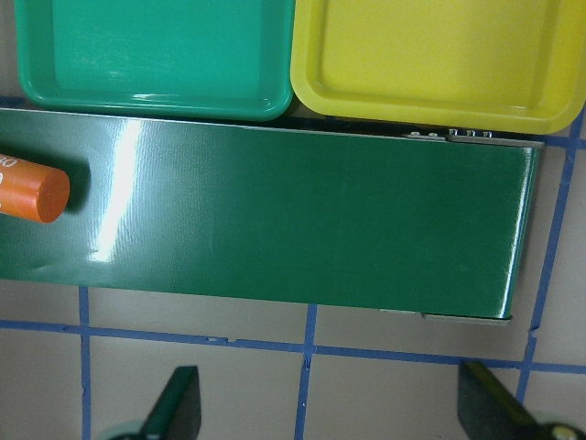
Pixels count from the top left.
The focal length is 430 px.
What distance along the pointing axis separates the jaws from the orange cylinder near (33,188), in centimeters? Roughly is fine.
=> 18 cm.
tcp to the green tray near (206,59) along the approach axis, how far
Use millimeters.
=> Approx. 266 mm.
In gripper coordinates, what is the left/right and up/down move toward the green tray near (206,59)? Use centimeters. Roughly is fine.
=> To line the gripper up with the green tray near (206,59) in its own frame, it should move 10 cm left and 18 cm up.
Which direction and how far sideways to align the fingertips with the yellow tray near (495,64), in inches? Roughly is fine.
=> 7 in right.
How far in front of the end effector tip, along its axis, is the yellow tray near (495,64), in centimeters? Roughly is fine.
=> 26 cm in the pointing direction.
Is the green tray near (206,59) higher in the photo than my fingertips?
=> Yes.
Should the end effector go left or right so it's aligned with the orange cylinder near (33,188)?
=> I'd say left.
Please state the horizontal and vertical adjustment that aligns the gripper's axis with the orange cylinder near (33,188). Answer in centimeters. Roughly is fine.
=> The gripper should go 22 cm left and 6 cm up.
